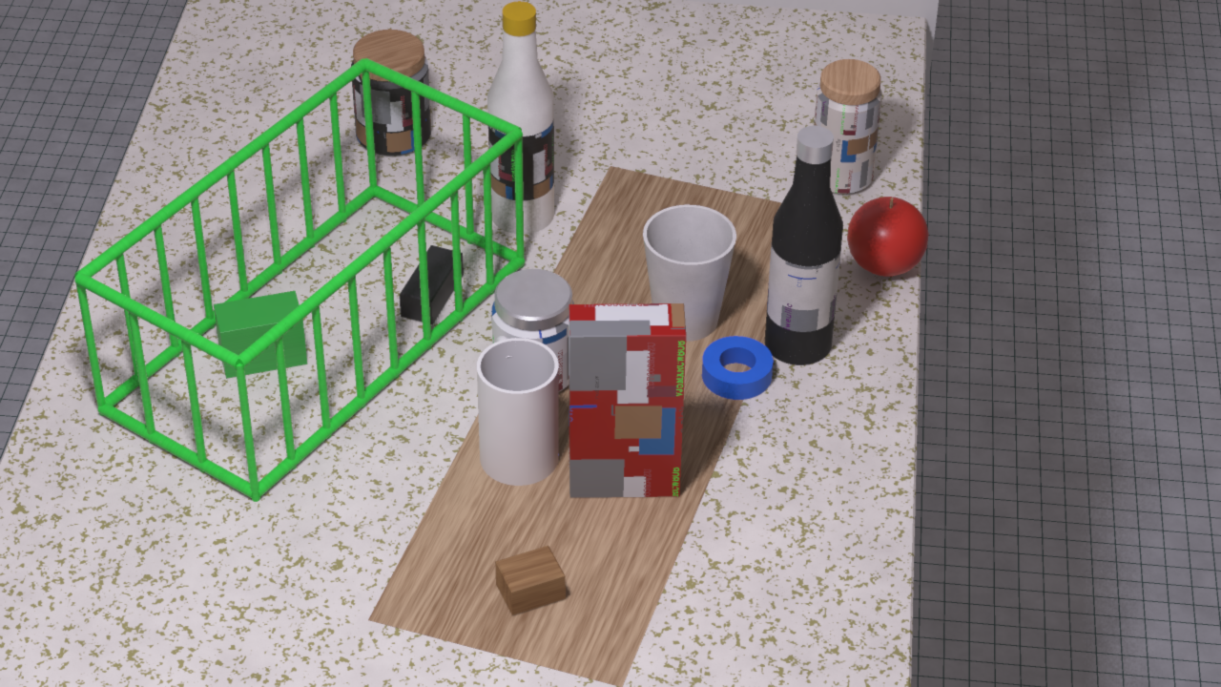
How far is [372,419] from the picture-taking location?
213.4cm

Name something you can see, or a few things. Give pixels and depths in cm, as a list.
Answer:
- block [530, 580]: 195.9 cm

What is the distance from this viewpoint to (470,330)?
87.35 inches

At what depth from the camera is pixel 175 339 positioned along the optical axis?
85.64 inches

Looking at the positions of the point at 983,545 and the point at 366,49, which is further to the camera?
the point at 983,545

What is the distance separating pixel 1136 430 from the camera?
335.8 cm

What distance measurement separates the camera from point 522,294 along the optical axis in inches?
83.12

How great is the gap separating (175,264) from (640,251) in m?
0.429

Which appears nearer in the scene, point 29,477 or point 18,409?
point 29,477

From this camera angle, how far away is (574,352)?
195.5 centimetres

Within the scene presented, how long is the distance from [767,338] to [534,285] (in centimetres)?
22.2

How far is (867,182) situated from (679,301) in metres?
0.290

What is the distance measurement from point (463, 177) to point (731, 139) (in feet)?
1.285

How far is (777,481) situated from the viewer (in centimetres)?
208.4

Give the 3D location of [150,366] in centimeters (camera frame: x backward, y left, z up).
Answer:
(-216.2, 40.1, -2.0)

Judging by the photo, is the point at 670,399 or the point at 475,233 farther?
the point at 475,233

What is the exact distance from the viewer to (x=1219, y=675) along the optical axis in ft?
9.987

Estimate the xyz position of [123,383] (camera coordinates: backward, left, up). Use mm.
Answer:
(-2147, 421, -34)
